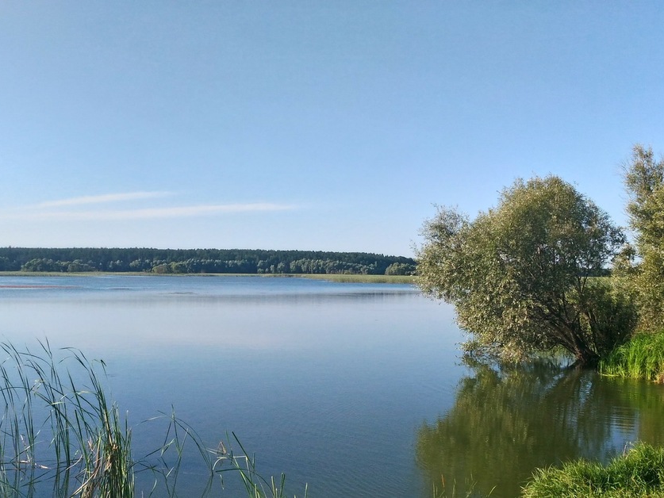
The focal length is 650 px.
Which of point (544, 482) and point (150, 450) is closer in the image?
point (544, 482)

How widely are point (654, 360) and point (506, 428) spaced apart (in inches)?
271

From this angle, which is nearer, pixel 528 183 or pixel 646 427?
pixel 646 427

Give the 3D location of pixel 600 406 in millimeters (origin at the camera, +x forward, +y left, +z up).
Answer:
(14176, -5929, -3469)

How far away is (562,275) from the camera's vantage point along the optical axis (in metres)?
18.7

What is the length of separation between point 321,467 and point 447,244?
11.2m

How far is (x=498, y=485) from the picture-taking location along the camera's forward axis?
8.92 metres

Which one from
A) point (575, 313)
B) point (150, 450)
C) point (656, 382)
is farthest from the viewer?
point (575, 313)

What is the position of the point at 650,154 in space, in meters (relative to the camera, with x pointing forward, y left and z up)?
(21.23, -10.55, 3.13)

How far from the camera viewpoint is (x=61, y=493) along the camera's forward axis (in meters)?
8.18

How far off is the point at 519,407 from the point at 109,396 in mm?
8949

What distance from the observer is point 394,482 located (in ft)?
30.3

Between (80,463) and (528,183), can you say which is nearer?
(80,463)

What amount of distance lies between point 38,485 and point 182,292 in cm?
5306

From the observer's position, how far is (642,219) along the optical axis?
18.9 metres

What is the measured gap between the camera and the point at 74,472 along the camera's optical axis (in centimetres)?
892

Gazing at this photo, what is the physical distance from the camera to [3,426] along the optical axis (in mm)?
11260

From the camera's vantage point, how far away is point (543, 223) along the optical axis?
18860 millimetres

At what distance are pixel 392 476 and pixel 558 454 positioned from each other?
293 cm

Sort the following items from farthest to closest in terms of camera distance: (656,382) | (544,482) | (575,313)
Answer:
(575,313), (656,382), (544,482)

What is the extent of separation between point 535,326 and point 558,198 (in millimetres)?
3947

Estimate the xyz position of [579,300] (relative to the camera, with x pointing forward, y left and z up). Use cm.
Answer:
(1951, -751, -155)

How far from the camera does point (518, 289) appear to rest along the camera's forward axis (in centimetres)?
1802
